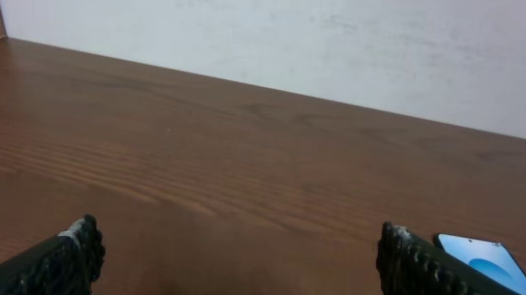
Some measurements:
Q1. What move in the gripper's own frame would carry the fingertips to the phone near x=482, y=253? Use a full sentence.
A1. The end effector reaches the phone near x=482, y=253 with its fingertips after moving 24.6 cm to the right, 18.0 cm down and 16.0 cm forward.

